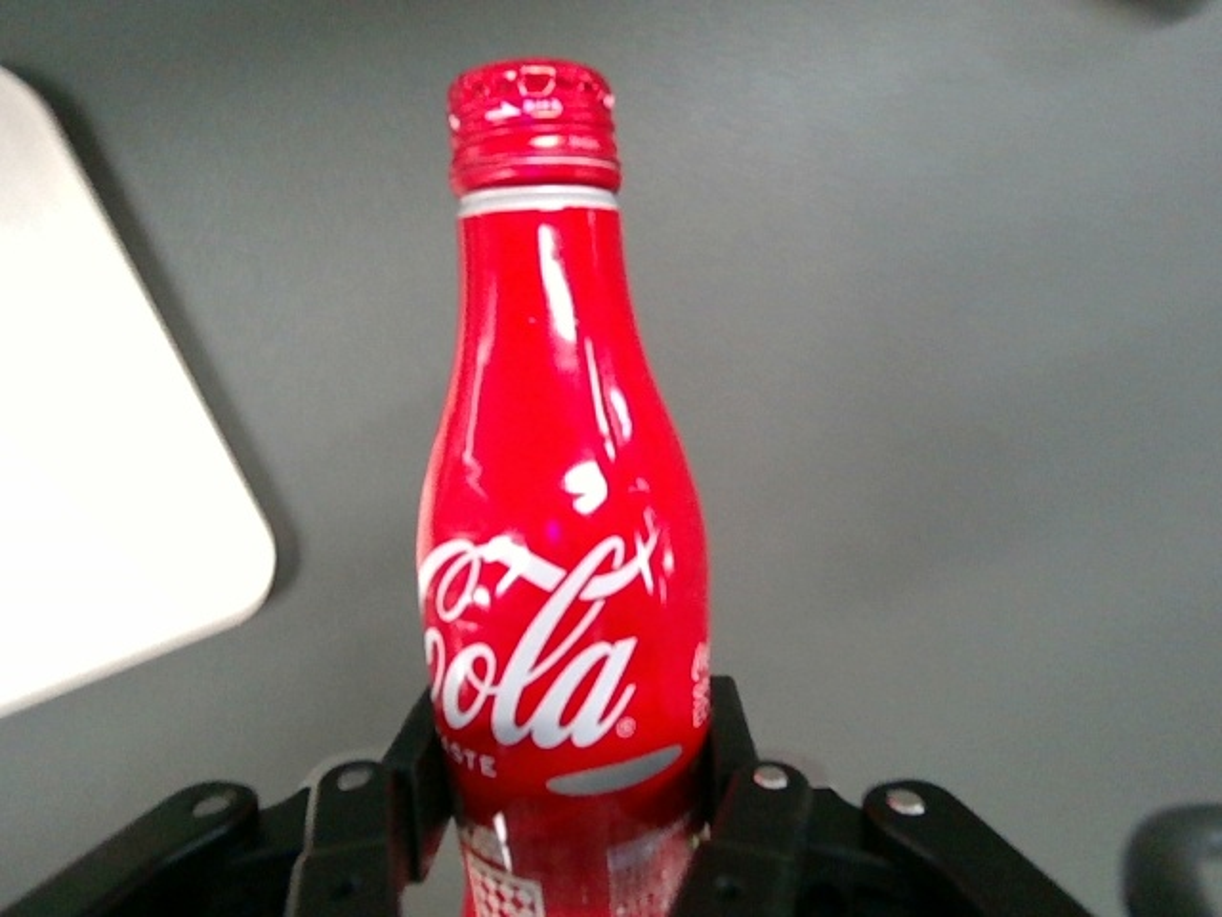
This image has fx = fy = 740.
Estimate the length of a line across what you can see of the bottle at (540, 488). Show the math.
True size ≈ 4.4 cm
Opposite edges: (425, 490), (694, 486)
Apparent size = sqrt((694 - 425)^2 + (490 - 486)^2) = 269 px
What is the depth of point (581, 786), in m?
0.11
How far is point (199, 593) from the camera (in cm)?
37.2
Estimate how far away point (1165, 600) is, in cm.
42.4
